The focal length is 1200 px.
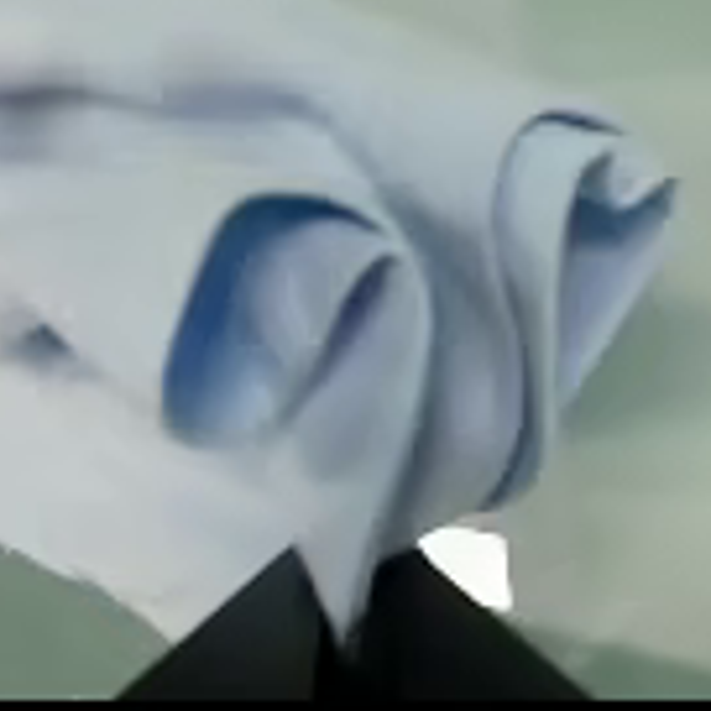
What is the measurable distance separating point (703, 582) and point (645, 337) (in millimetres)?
57

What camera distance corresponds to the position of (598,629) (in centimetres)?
25.3

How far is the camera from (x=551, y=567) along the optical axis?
251mm

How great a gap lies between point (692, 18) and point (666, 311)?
52 mm

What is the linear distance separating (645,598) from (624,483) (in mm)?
28

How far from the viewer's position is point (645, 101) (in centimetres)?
18.7

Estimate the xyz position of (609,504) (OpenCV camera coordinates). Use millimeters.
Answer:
(49, 29, 235)

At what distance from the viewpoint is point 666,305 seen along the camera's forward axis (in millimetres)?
206

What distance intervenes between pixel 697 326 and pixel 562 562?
0.217 ft

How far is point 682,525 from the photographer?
233 mm

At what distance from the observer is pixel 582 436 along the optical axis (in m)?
0.230

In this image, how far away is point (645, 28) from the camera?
0.592ft

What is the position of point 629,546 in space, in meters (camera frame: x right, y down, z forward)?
(0.054, 0.038, 0.238)

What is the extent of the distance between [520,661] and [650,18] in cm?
9.7

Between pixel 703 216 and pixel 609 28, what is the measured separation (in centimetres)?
3.4

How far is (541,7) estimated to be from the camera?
0.188 metres

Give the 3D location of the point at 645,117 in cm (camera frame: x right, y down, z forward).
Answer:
(4.6, -3.8, 18.9)

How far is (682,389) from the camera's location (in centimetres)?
21.2
